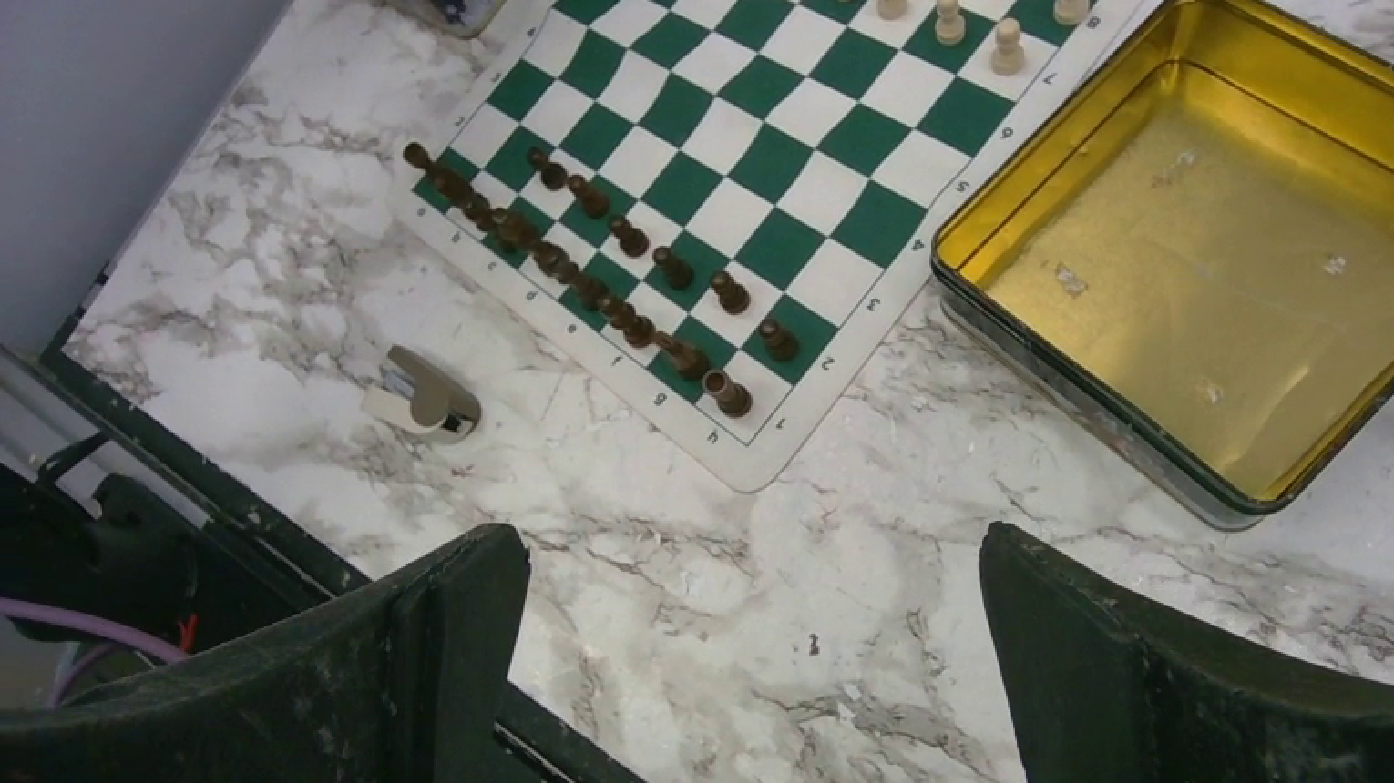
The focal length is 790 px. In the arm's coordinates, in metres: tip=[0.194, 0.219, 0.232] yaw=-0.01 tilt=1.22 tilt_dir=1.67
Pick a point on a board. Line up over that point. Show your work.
Board: pixel (780, 126)
Going straight down, the gripper lands at: (910, 639)
Offset right in the picture ≈ -0.053 m
Offset up in the picture ≈ 0.275 m
Picture right, in the arm's axes = (cos(yaw), sin(yaw)) = (cos(-0.01), sin(-0.01)) = (1.000, -0.010)
Picture up, in the arm's axes = (-sin(yaw), cos(yaw)) = (0.010, 1.000)
Move = offset right × picture right + offset up × picture up = -0.053 × (1.000, -0.010) + 0.275 × (0.010, 1.000) = (-0.050, 0.276) m
New position = tip + move = (0.194, 0.219) + (-0.050, 0.276) = (0.144, 0.495) m
Length of the move = √((-0.050)² + 0.276²) = 0.280 m
Lined up before moving (within 0.02 m)? 0.280 ≥ 0.02, so no
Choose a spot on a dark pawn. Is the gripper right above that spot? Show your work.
Dark pawn: pixel (673, 268)
Going straight down, the gripper lands at: (910, 639)
Offset right in the picture ≈ -0.110 m
Offset up in the picture ≈ 0.191 m
Picture right, in the arm's axes = (cos(yaw), sin(yaw)) = (cos(-0.01), sin(-0.01)) = (1.000, -0.010)
Picture up, in the arm's axes = (-sin(yaw), cos(yaw)) = (0.010, 1.000)
Move = offset right × picture right + offset up × picture up = -0.110 × (1.000, -0.010) + 0.191 × (0.010, 1.000) = (-0.108, 0.192) m
New position = tip + move = (0.194, 0.219) + (-0.108, 0.192) = (0.086, 0.411) m
Length of the move = √((-0.108)² + 0.192²) = 0.220 m
Lined up (within 0.02 m)? 0.220 ≥ 0.02, so no
